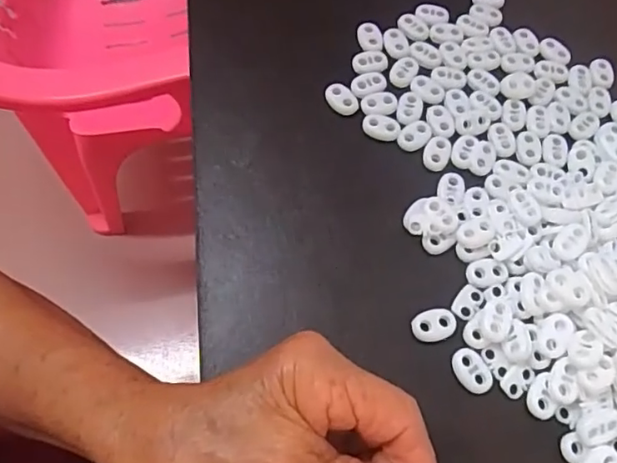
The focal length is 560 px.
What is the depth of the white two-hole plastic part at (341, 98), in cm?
33.4
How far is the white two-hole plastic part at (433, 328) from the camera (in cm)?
27.9
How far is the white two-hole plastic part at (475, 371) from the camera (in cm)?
27.3
